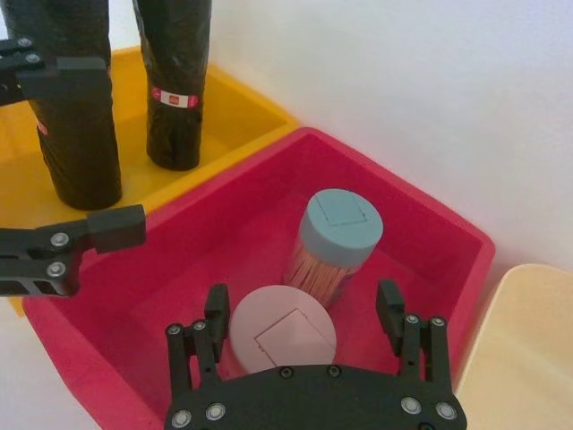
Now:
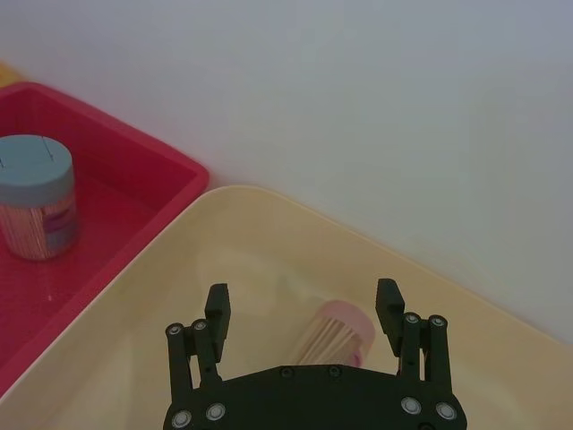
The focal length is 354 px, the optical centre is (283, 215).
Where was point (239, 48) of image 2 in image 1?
out of view
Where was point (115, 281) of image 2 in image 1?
[464, 380]
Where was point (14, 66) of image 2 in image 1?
[292, 112]
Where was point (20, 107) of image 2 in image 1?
[299, 153]
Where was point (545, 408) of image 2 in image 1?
out of view
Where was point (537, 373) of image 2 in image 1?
out of view
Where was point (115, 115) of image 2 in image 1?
[390, 166]
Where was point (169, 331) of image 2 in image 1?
on the gripper
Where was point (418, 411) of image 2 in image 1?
on the gripper
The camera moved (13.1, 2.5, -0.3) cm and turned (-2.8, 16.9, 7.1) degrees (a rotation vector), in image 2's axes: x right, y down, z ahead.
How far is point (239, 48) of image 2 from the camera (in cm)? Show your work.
Same point in image 1: out of view, so can't triangulate
Estimated depth ~ 21.7 cm
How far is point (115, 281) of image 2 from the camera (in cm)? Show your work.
Same point in image 1: (464, 380)
Lens distortion: small
Without the rotation = (464, 380) rotated by (2.8, -16.9, -7.1) degrees = (360, 329)
Parallax in x = 360 - 115 = 245 px
Pixels from centre = 360 - 283 = 77 px
Depth = (focal length * move right - pixels from centre * move ahead) / parallax = (354 * 13.1 - 77 * (-0.3)) / 245 = (4637.4 - (-23.1)) / 245 = 4660.5 / 245 = 19.0 cm
